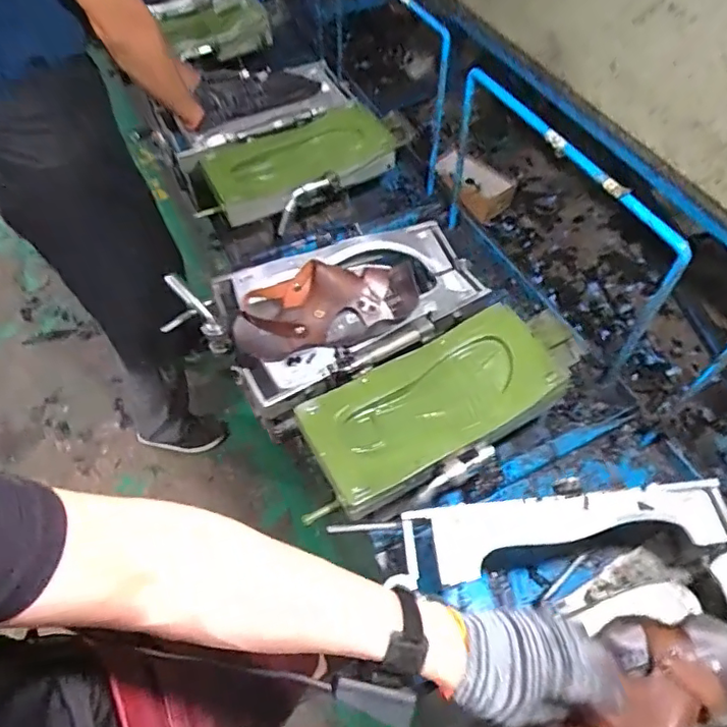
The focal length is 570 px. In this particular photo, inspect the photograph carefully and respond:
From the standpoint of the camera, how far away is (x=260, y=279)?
1.001 metres

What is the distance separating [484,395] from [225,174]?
72.6 centimetres

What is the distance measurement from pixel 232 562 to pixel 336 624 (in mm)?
97

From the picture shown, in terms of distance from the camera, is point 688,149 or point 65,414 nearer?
point 688,149

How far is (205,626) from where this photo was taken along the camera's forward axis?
1.301 ft

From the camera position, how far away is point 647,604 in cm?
65.8

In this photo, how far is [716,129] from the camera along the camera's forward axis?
4.382 feet

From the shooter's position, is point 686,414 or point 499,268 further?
point 686,414

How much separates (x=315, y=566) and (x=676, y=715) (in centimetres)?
39.0

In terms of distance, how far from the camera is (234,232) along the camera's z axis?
1.222 m

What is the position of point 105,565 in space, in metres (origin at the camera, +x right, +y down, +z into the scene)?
(-0.165, 0.129, 0.362)

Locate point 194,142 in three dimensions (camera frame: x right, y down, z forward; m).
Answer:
(-0.352, -0.463, 1.184)

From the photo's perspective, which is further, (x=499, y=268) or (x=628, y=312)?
(x=628, y=312)

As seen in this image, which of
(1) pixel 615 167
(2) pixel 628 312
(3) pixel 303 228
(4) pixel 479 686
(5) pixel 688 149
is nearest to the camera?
(4) pixel 479 686

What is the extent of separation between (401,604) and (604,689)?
183 millimetres

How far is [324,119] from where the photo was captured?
1200 millimetres

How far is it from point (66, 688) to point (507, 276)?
101.4 centimetres

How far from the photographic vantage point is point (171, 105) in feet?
3.619

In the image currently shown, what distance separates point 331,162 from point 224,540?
38.66 inches

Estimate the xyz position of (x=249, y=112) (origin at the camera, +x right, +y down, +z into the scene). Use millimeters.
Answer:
(-249, -550, 1242)

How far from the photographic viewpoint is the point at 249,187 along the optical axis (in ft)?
3.989

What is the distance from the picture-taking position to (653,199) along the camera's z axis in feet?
5.860

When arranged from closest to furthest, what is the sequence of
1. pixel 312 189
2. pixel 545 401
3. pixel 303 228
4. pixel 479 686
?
pixel 479 686 < pixel 545 401 < pixel 312 189 < pixel 303 228
